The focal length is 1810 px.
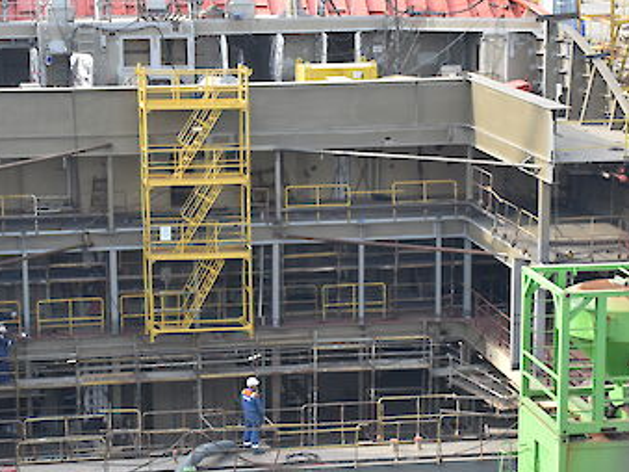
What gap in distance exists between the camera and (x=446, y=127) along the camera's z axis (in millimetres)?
32648

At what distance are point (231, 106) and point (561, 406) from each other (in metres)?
14.9

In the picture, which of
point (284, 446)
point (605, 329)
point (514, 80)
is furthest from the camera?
point (514, 80)

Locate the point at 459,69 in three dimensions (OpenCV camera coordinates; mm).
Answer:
(2936, -3371, 36931)

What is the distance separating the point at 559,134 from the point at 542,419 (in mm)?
15760

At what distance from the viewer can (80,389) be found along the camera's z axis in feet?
105

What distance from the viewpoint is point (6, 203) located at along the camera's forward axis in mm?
32835

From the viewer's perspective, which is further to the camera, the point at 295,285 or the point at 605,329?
the point at 295,285

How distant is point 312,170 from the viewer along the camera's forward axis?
110 ft

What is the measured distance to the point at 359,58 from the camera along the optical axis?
36.9 meters

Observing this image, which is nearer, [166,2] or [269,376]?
[269,376]

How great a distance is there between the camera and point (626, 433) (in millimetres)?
17475

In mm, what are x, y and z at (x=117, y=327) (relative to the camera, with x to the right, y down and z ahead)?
(-3534, 1650, 32324)

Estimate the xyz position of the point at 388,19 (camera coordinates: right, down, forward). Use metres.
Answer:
(1.53, -4.45, 37.44)

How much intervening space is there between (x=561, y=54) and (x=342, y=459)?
1237 cm

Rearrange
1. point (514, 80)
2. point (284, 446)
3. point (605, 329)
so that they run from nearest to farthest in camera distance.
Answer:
point (605, 329), point (284, 446), point (514, 80)

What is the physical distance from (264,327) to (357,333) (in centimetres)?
167

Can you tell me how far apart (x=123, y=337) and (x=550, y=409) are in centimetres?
1503

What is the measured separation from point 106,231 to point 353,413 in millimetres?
5663

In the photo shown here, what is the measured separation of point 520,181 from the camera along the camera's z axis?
3374 centimetres

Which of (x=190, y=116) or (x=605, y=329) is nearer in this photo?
(x=605, y=329)

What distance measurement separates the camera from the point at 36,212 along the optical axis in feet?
106

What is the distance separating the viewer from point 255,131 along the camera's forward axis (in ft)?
105
